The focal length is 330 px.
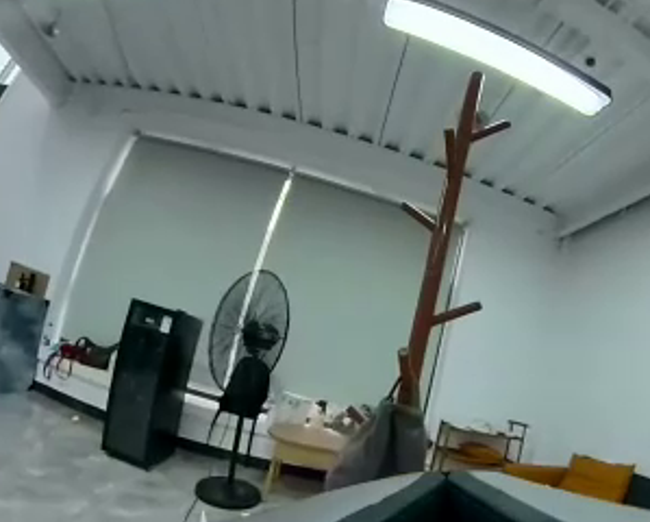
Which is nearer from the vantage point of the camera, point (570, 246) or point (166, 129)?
point (570, 246)

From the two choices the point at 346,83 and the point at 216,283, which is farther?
the point at 216,283

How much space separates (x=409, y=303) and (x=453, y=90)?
1817 millimetres

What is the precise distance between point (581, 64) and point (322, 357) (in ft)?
9.411

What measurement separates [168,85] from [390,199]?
7.856 ft

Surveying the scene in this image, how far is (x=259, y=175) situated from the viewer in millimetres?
3303

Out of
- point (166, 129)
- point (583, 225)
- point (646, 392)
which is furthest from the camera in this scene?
point (166, 129)

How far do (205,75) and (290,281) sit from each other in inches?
76.72

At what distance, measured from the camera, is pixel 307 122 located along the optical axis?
121.09 inches

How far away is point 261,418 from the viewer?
8.376 ft

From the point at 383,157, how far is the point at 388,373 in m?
1.975

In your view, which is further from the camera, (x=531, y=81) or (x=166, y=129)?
(x=166, y=129)

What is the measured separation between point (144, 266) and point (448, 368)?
9.501ft

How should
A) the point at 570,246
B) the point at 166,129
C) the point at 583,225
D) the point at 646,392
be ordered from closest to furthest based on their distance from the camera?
the point at 646,392 → the point at 583,225 → the point at 570,246 → the point at 166,129

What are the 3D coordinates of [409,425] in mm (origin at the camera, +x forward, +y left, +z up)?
(418, -110, -233)

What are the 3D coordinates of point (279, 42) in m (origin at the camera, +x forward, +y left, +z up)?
(2.260, 0.398, 1.529)

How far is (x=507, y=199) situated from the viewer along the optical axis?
9.497 feet

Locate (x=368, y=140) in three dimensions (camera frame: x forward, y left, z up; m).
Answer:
(3.003, -0.355, 1.112)

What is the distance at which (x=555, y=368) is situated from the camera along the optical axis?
2325 mm

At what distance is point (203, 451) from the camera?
2.451m

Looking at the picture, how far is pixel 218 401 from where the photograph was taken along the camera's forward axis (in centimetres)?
263.6

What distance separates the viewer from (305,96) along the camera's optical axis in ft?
9.014

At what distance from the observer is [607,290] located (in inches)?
78.18
